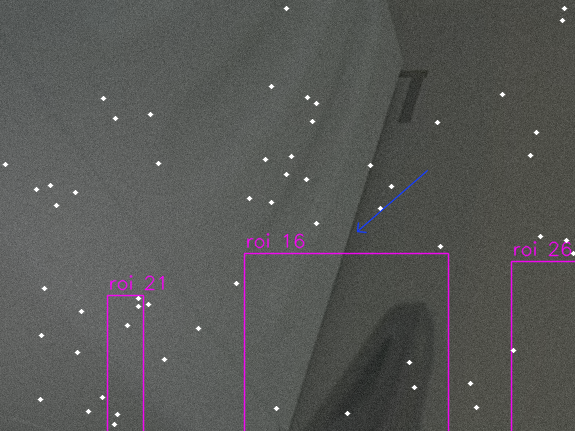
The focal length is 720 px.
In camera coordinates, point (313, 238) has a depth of 53.8cm.
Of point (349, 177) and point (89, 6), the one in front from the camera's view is point (89, 6).
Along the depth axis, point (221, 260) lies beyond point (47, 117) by 10.6cm.
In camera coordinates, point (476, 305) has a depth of 53.4cm.
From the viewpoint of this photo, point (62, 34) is 32.1cm away.
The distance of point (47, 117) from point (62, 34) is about 3.4cm.
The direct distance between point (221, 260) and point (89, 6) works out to 13.7cm.
